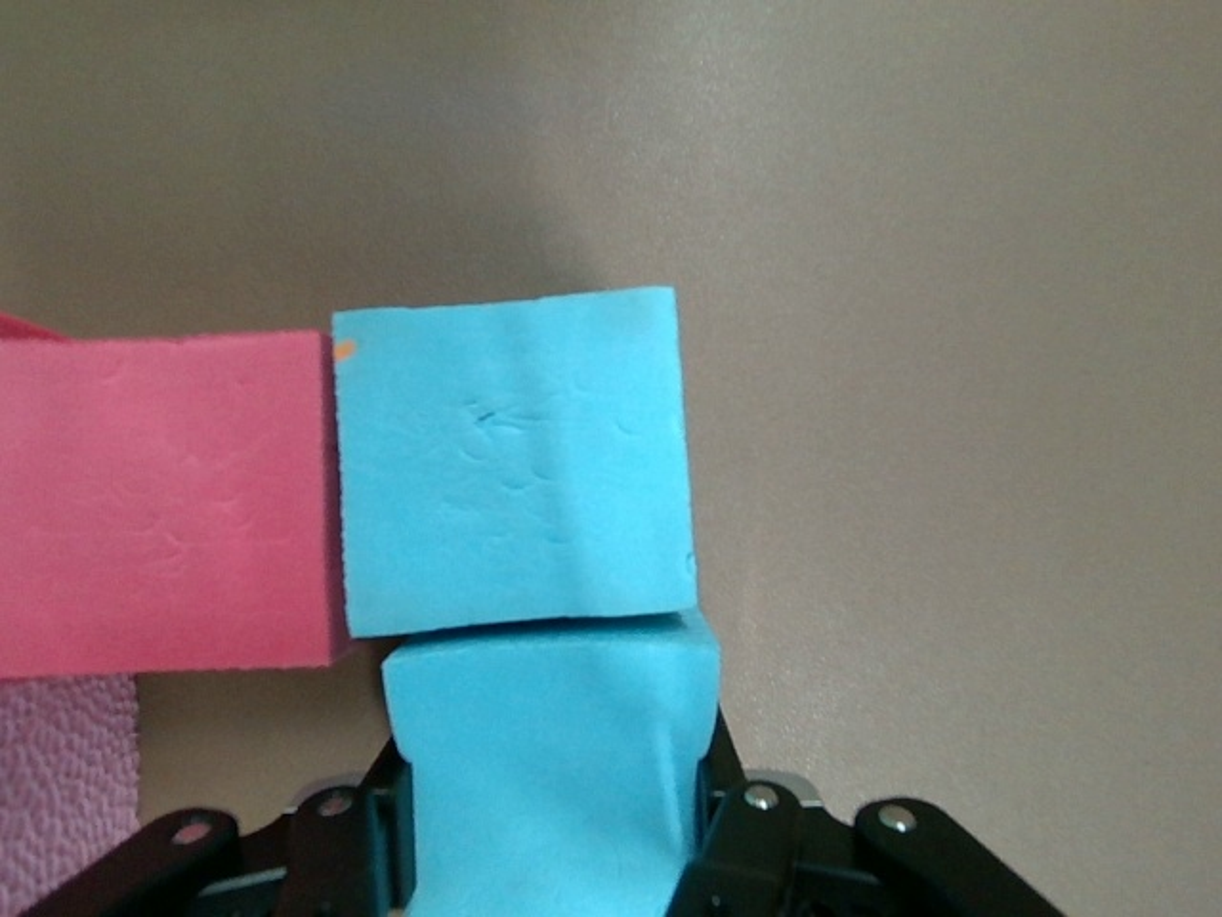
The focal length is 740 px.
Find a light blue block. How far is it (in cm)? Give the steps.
Position in the image: (516, 449)
Opposite edges: (343, 475), (684, 449)
Size in pixels = sqrt((684 - 343)**2 + (475 - 449)**2) = 342 px
Actual size ~ 6.0 cm
Depth = focal length * actual size / size in pixels = 740 * 6.0 / 342 = 13.0 cm
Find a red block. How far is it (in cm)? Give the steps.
Position in the image: (172, 478)
Opposite edges: (163, 341), (174, 670)
Size in pixels = sqrt((174 - 163)**2 + (670 - 341)**2) = 329 px
Actual size ~ 5.6 cm
Depth = focal length * actual size / size in pixels = 740 * 5.6 / 329 = 12.6 cm
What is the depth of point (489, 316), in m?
0.13
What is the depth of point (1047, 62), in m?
0.20
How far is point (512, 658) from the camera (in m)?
0.12
